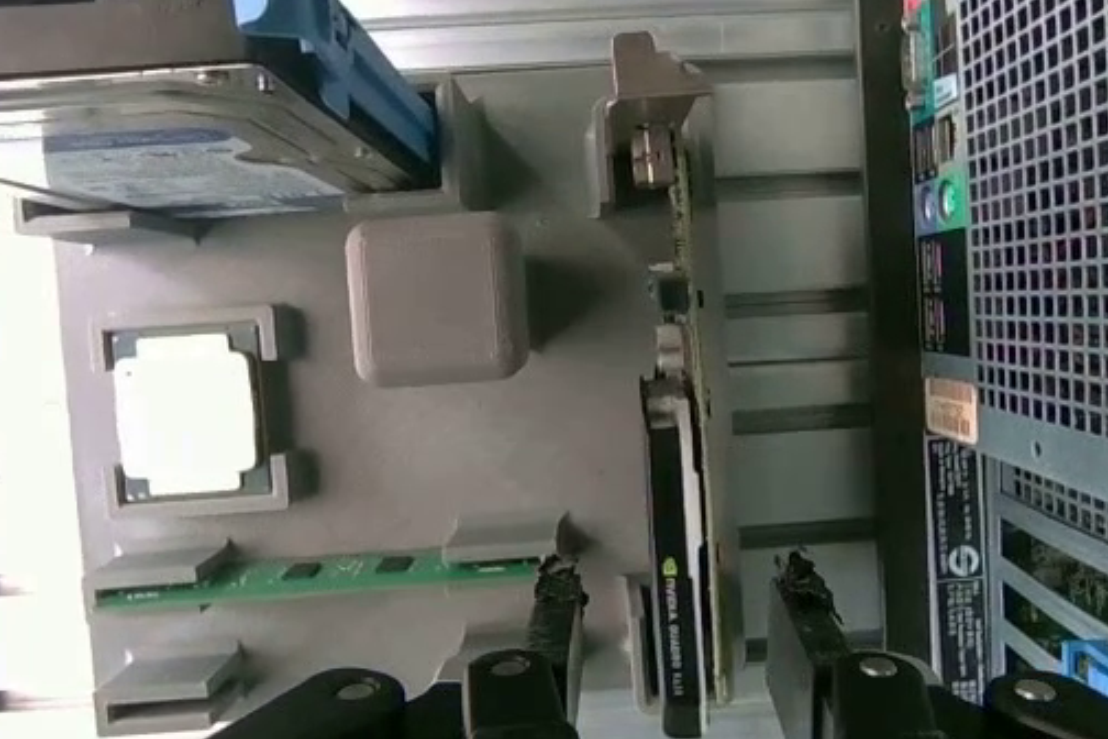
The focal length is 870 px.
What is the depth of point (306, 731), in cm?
8.9
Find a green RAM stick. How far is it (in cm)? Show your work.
Position in the image: (315, 577)
Opposite edges: (94, 593), (517, 560)
Size in pixels = √((517 - 94)² + (593 - 560)²) = 424 px
True size ≈ 12.9 cm
Distance = focal length × true size / size in pixels = 870 × 12.9 / 424 = 26.5 cm
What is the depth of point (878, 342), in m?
0.281
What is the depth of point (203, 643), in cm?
28.4
